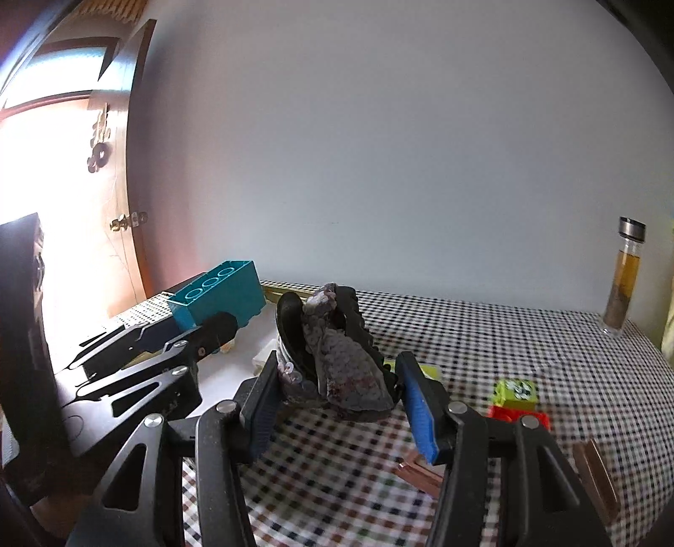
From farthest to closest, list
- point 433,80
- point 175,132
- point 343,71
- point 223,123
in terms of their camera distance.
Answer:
1. point 175,132
2. point 223,123
3. point 343,71
4. point 433,80

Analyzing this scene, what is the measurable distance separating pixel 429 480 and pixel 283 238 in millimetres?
553

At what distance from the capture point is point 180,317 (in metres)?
0.143

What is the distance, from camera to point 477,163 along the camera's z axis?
14.50 inches

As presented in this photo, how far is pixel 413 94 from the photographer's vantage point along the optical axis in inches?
14.23

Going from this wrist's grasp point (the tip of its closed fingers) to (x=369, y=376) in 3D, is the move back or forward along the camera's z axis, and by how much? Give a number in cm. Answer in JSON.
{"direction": "back", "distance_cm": 3.7}

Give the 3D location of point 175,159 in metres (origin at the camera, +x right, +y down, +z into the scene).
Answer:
(-0.546, -0.434, 0.652)

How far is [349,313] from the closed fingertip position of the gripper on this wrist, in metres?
0.031

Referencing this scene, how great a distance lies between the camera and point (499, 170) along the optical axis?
1.166 ft

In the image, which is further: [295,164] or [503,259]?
[295,164]

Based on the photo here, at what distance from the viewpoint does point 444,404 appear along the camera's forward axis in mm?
73

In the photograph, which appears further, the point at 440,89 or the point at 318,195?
the point at 318,195

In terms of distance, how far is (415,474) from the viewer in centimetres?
13.4

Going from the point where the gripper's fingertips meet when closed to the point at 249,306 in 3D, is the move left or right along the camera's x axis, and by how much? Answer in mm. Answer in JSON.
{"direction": "left", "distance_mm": 65}

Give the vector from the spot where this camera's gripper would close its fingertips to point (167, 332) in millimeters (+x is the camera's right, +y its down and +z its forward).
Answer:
(-117, -8, 15)

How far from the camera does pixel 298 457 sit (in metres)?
0.185

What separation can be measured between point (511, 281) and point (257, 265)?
588mm

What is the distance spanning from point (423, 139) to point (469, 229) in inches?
7.22

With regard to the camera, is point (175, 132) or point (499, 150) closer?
point (499, 150)

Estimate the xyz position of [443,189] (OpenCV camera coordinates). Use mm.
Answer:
(185, -178, 413)

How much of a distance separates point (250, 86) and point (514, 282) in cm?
74.6

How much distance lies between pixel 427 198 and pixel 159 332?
0.447 meters

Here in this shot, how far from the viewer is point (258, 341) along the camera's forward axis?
34.6cm

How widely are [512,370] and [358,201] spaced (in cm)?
39.8

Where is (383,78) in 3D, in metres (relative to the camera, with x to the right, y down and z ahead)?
(0.084, -0.404, 0.367)

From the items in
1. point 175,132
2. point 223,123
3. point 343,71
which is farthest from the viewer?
point 175,132

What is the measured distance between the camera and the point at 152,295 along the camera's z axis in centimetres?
80.1
